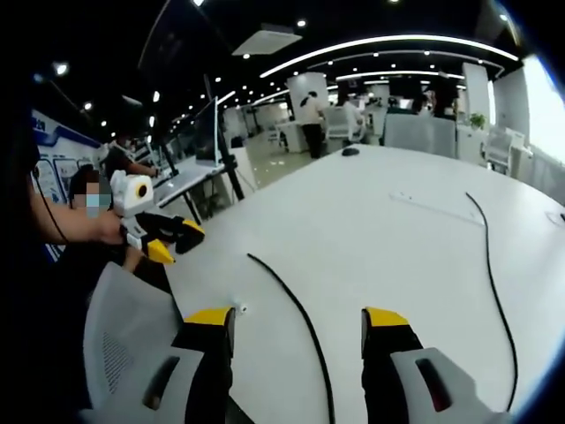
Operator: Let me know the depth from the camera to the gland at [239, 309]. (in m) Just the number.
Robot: 0.286
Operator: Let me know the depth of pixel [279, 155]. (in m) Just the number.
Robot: 4.429
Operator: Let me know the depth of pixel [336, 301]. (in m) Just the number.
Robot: 0.266
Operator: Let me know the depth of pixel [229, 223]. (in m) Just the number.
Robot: 0.547
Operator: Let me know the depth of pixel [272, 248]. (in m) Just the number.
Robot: 0.409
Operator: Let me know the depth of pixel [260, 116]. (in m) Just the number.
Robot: 5.096
